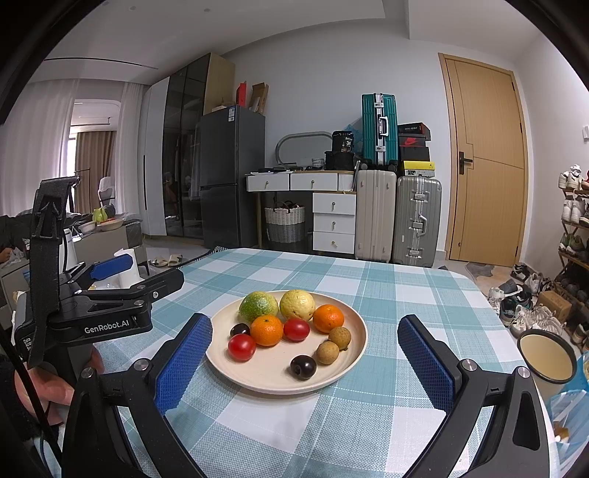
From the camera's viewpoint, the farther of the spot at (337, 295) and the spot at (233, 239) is the spot at (233, 239).
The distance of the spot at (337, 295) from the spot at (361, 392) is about 22.8 cm.
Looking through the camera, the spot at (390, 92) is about 209.0 cm away.
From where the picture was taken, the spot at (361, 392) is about 19.9 cm away.
